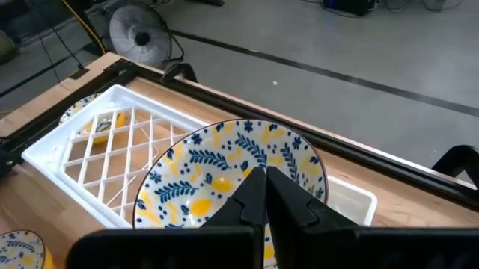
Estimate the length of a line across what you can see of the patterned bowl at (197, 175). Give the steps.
True span ≈ 12.2 cm
Edge pixels: (141, 187), (316, 153)
Apparent span = √((316 − 141)² + (187 − 153)²) = 178 px
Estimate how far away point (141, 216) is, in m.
0.15
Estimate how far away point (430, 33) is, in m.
2.00
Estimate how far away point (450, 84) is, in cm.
159.5
